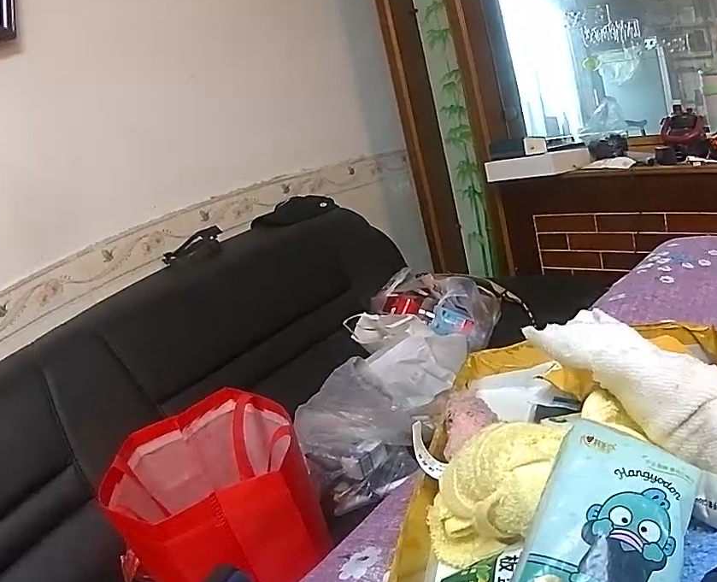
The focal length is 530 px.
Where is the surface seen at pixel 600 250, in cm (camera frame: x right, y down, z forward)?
(64.0, -12.9, 131.4)

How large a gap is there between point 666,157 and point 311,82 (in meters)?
1.12

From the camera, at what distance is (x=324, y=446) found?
2.825 ft

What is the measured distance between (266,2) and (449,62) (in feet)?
2.08

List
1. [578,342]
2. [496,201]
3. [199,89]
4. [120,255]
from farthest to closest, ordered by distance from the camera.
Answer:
[496,201], [199,89], [120,255], [578,342]

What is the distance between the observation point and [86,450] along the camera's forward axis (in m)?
0.84

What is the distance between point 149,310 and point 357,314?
1.687 ft

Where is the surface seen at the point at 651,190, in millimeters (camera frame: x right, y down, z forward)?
(708, -288, 1161)

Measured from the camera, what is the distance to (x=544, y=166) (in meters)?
1.34

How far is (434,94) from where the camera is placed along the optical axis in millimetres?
1690

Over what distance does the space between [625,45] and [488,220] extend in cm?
69.5

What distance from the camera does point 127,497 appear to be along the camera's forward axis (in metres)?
0.55

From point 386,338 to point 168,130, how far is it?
827 millimetres

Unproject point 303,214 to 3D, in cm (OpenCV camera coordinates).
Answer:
(-15.7, -21.6, 146.8)

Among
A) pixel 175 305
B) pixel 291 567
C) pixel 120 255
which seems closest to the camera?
pixel 291 567

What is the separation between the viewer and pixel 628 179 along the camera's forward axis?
1.20 m

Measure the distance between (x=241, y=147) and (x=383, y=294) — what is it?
0.63 metres

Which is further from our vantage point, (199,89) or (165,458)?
(199,89)

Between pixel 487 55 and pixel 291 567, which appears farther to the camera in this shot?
pixel 487 55

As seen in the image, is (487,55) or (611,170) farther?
(487,55)

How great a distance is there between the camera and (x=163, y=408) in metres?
0.97

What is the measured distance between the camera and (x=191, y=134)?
4.498 ft

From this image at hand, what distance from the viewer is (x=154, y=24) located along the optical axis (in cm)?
127.0
